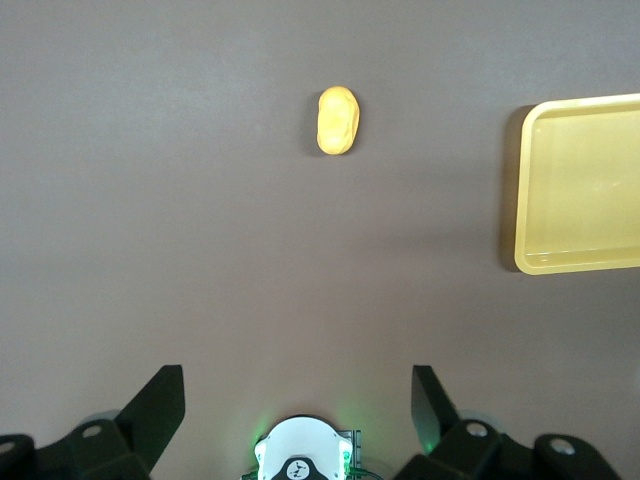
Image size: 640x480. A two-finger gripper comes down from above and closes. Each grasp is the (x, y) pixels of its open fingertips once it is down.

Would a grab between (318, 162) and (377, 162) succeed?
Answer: No

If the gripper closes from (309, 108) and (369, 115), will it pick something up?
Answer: Yes

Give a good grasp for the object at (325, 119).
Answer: [[311, 121], [365, 122]]

